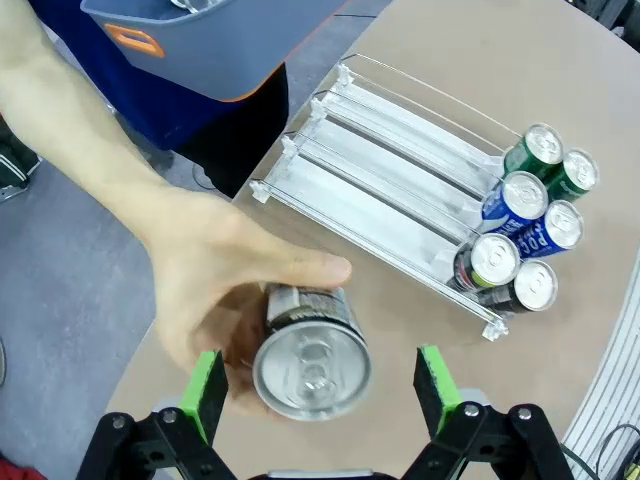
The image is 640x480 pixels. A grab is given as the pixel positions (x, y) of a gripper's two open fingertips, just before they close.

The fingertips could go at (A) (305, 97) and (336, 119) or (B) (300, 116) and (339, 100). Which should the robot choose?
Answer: B

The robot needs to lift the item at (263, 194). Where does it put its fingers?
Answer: [[297, 123], [317, 134]]

